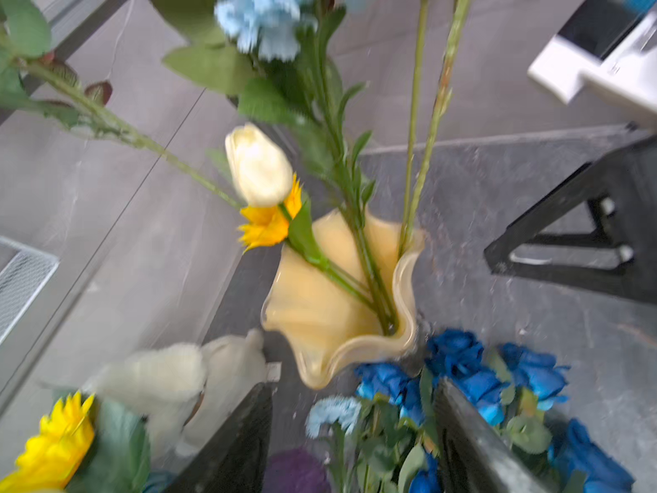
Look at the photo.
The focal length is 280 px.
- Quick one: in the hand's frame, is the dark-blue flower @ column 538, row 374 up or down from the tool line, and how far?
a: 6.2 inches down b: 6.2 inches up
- a: 6.2 inches down
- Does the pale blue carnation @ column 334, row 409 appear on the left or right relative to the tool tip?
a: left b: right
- a: left
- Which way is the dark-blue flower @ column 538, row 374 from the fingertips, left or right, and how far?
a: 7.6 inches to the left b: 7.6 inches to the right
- b: 7.6 inches to the right
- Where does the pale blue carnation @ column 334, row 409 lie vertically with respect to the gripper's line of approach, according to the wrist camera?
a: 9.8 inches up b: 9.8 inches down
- b: 9.8 inches down
